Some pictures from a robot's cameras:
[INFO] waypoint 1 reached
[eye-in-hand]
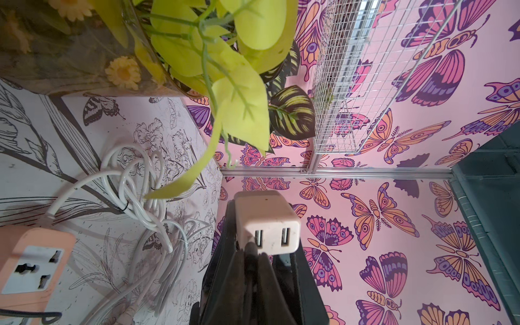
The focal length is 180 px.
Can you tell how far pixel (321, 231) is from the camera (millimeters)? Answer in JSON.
{"answer_mm": 700}
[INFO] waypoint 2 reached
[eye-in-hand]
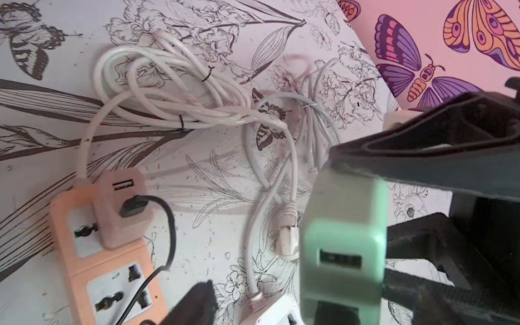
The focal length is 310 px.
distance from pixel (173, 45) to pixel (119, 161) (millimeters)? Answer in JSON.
{"answer_mm": 145}
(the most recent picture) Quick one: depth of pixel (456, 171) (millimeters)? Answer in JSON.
{"answer_mm": 95}
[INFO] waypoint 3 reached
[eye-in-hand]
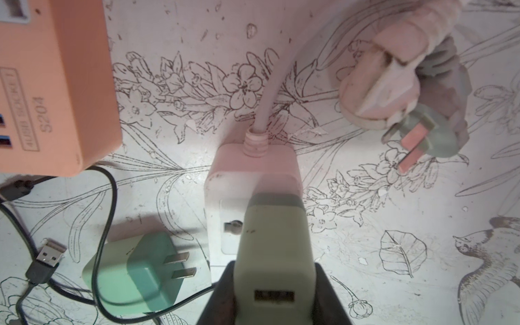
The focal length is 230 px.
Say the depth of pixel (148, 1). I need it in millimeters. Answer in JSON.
{"answer_mm": 108}
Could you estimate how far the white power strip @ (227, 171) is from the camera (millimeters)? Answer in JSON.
{"answer_mm": 108}
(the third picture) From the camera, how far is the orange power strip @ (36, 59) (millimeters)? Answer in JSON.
{"answer_mm": 92}
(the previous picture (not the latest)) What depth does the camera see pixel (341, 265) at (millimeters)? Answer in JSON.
{"answer_mm": 97}
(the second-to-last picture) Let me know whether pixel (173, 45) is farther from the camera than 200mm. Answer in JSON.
{"answer": true}
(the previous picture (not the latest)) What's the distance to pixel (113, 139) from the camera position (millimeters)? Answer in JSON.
{"answer_mm": 316}
